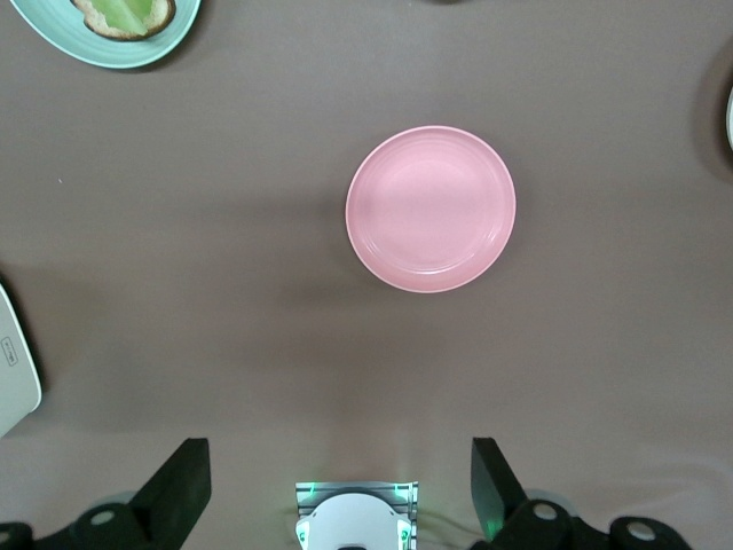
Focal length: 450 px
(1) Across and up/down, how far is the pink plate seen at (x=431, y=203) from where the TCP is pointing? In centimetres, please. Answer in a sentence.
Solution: The offset is 8.3 centimeters right and 12.1 centimeters up.
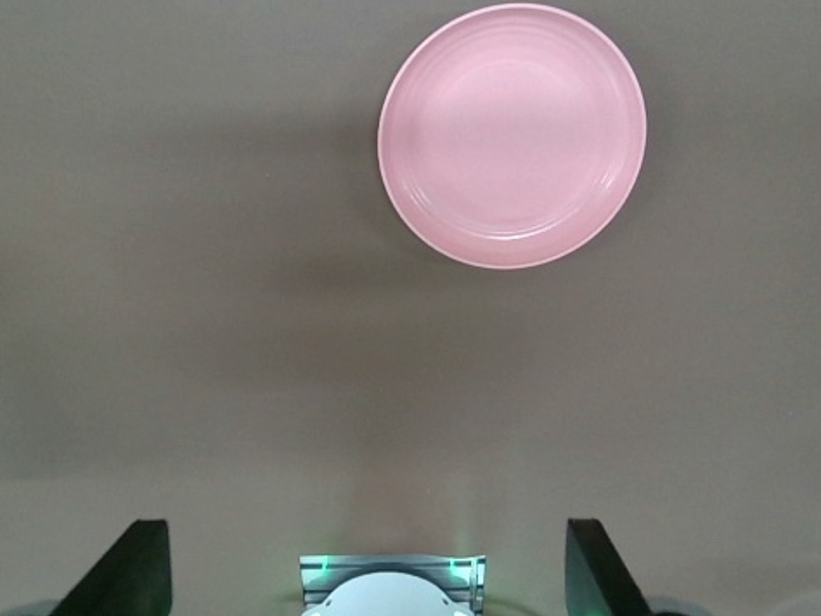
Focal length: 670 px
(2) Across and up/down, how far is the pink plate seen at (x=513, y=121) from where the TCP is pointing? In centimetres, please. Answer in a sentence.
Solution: The offset is 8.6 centimeters right and 15.2 centimeters up.
